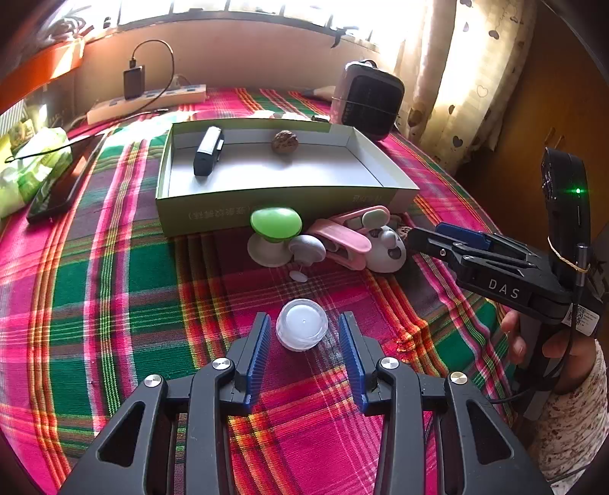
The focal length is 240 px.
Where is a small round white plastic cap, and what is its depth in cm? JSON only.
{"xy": [301, 329], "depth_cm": 11.9}
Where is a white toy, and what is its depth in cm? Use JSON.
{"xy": [385, 253], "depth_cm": 17.2}
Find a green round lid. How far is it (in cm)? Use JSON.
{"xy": [276, 223], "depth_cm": 14.4}
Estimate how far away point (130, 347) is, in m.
0.10
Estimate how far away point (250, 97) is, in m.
0.40
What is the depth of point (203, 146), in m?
0.18
